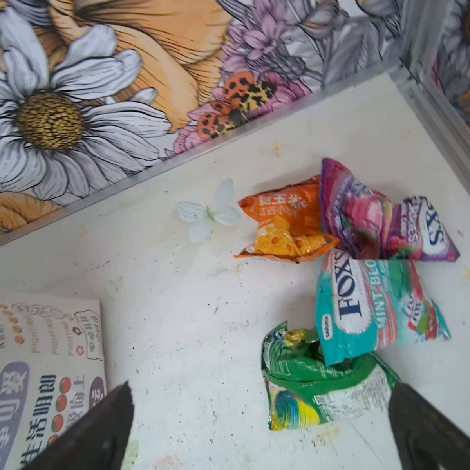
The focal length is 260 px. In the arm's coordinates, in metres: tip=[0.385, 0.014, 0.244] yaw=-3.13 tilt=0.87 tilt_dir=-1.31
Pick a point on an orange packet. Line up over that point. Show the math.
Orange packet: at (285, 211)
Spot straight below the gripper: (307, 374)
Gap right in the image ≈ -0.013 m
Gap up in the image ≈ 0.156 m
Image right, in the arm's axes = (cos(yaw), sin(yaw)) = (cos(-3.13), sin(-3.13)) = (-1.000, -0.012)
Image up, in the arm's axes = (-sin(yaw), cos(yaw)) = (0.012, -1.000)
Move = gap right × image right + gap up × image up = -0.013 × (-1.000, -0.012) + 0.156 × (0.012, -1.000) = (0.015, -0.156) m
New position = tip + move = (0.385, 0.014) + (0.015, -0.156) = (0.400, -0.142) m
Distance to move = √(0.015² + (-0.156)²) = 0.157 m
Lined up already (within 0.02 m)? 0.157 ≥ 0.02, so no
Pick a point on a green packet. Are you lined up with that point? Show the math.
Green packet: at (317, 394)
Spot straight below the gripper: (307, 374)
Gap right in the image ≈ 0.006 m
Gap up in the image ≈ -0.017 m
Image right, in the arm's axes = (cos(yaw), sin(yaw)) = (cos(-3.13), sin(-3.13)) = (-1.000, -0.012)
Image up, in the arm's axes = (-sin(yaw), cos(yaw)) = (0.012, -1.000)
Move = gap right × image right + gap up × image up = 0.006 × (-1.000, -0.012) + (-0.017) × (0.012, -1.000) = (-0.006, 0.017) m
New position = tip + move = (0.385, 0.014) + (-0.006, 0.017) = (0.379, 0.031) m
Distance to move = √((-0.006)² + 0.017²) = 0.018 m
Lined up (within 0.02 m)? 0.018 < 0.02, so yes
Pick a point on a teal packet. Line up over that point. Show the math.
Teal packet: at (374, 307)
Spot straight below the gripper: (307, 374)
Gap right in the image ≈ 0.065 m
Gap up in the image ≈ 0.052 m
Image right, in the arm's axes = (cos(yaw), sin(yaw)) = (cos(-3.13), sin(-3.13)) = (-1.000, -0.012)
Image up, in the arm's axes = (-sin(yaw), cos(yaw)) = (0.012, -1.000)
Move = gap right × image right + gap up × image up = 0.065 × (-1.000, -0.012) + 0.052 × (0.012, -1.000) = (-0.064, -0.053) m
New position = tip + move = (0.385, 0.014) + (-0.064, -0.053) = (0.321, -0.039) m
Distance to move = √((-0.064)² + (-0.053)²) = 0.083 m
Lined up already (within 0.02 m)? 0.083 ≥ 0.02, so no
